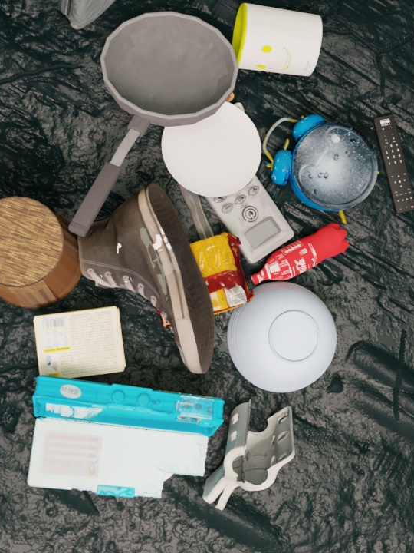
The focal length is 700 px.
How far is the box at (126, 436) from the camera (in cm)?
88.3
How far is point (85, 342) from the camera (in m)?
0.864
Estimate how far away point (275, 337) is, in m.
0.885
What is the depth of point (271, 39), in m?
0.905
